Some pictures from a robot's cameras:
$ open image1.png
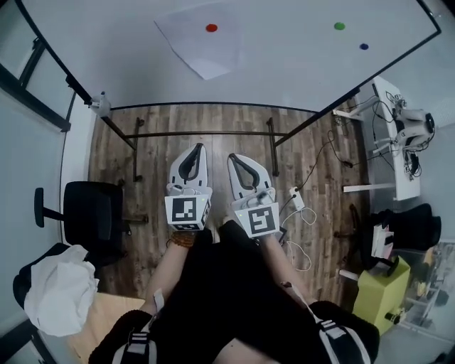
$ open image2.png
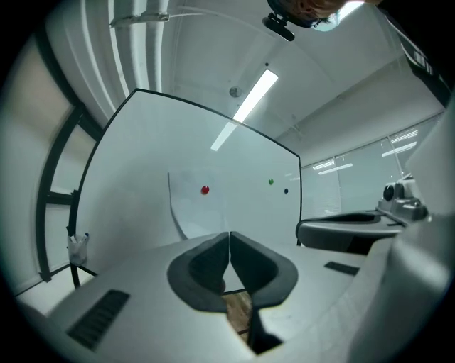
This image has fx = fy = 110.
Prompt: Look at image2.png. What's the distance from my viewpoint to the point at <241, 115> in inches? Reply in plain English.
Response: The depth is 68.8 inches.

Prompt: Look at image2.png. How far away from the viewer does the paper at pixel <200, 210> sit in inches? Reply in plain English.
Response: It's about 15.2 inches away.

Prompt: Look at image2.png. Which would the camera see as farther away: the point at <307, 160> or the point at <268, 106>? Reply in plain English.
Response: Looks like the point at <307, 160>.

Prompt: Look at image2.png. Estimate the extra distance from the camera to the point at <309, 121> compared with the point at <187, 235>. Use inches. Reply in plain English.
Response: It's 64.1 inches farther away.

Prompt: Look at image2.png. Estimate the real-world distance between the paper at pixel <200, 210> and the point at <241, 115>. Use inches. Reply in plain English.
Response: ~75.2 inches

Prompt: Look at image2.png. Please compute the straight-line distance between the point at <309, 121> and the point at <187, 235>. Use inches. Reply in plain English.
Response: Somewhere around 120.5 inches.

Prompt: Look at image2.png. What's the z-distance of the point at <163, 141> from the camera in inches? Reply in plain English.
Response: It's about 15.0 inches away.

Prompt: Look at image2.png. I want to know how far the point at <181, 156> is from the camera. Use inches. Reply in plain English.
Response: The depth is 15.8 inches.

